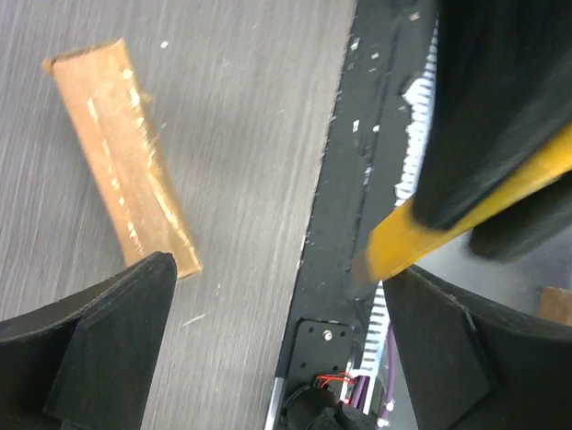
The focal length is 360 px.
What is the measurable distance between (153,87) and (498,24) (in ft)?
1.126

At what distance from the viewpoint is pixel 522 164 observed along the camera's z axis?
0.242 ft

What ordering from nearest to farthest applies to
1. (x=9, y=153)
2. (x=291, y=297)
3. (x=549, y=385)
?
(x=549, y=385) → (x=9, y=153) → (x=291, y=297)

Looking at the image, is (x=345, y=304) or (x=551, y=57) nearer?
(x=551, y=57)

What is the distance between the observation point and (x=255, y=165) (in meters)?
0.390

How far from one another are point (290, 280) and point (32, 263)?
9.93 inches

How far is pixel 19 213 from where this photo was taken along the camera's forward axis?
32.7cm

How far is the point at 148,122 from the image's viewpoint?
0.274 metres

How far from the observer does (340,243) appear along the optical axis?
0.420 m

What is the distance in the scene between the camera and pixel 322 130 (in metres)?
0.412

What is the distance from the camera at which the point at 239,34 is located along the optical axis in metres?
0.382

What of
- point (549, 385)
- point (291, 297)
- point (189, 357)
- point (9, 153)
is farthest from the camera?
point (291, 297)

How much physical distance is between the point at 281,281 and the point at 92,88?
10.11 inches

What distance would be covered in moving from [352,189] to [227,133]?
0.155 metres

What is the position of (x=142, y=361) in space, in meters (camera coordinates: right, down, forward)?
(-0.047, 0.048, 0.117)

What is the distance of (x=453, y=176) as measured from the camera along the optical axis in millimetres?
82

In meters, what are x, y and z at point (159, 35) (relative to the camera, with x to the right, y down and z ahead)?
(-0.126, -0.179, 0.358)

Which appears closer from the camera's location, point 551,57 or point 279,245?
point 551,57

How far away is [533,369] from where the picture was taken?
0.059 m

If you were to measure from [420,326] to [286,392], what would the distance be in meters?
0.334

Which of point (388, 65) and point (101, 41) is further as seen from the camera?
point (388, 65)

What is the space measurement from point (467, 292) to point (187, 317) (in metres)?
0.326

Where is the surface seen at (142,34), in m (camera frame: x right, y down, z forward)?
(-0.141, -0.177, 0.353)
